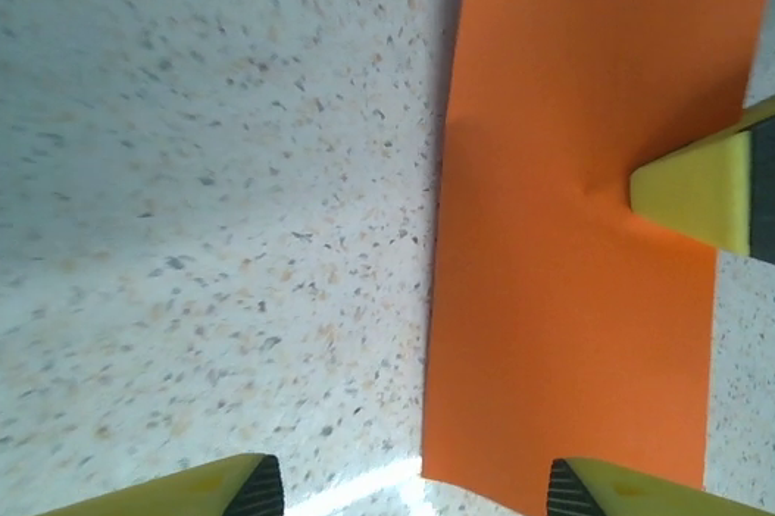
What about the paper at (586, 216), within 10 inches of the jaw tips?
Yes.
